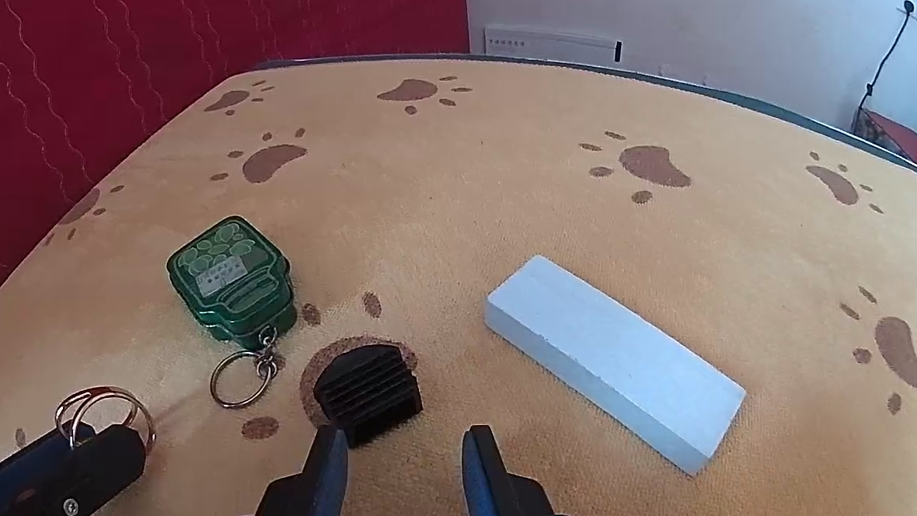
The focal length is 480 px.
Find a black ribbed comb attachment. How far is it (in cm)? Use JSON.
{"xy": [371, 393], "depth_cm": 14.7}
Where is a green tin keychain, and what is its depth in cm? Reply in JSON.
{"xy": [233, 275], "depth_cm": 17.9}
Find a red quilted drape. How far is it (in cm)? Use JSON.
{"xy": [95, 1], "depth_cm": 26.4}
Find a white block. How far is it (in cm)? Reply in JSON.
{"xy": [609, 364], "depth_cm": 13.8}
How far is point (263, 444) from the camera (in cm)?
15.1
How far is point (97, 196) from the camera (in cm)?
29.3
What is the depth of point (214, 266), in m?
0.185
